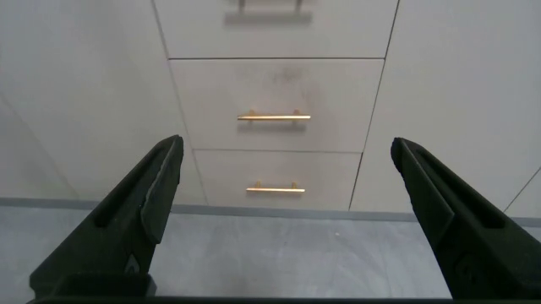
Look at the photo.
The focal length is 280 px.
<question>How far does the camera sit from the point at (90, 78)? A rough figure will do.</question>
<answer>57 cm.</answer>
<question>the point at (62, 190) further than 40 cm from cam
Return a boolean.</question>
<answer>True</answer>
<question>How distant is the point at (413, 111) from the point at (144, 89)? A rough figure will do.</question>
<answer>56 cm.</answer>
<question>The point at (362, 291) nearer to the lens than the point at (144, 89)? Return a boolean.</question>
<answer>False</answer>
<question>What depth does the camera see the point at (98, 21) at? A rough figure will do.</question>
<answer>49 cm.</answer>
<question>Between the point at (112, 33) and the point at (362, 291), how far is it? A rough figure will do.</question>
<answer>83 cm.</answer>
